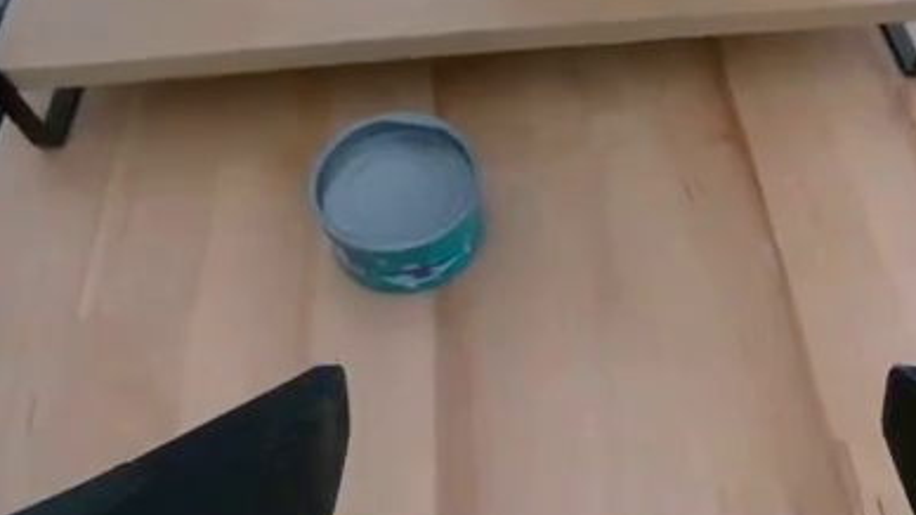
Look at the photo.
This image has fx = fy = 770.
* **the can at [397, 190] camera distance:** 291 millimetres.
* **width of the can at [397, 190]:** 60 millimetres.
